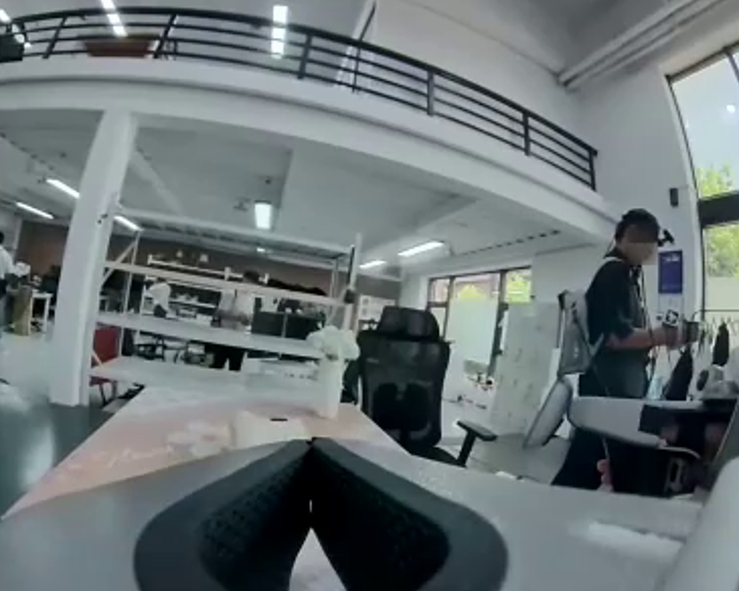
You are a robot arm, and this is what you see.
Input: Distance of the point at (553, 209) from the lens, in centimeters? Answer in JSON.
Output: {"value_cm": 299.8}
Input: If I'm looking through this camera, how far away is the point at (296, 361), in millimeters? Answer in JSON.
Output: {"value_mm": 3076}
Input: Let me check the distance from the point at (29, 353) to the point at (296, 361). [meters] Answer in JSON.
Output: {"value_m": 3.628}
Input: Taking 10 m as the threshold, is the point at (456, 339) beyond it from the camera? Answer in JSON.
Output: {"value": false}
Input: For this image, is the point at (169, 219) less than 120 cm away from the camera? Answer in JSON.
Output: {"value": false}
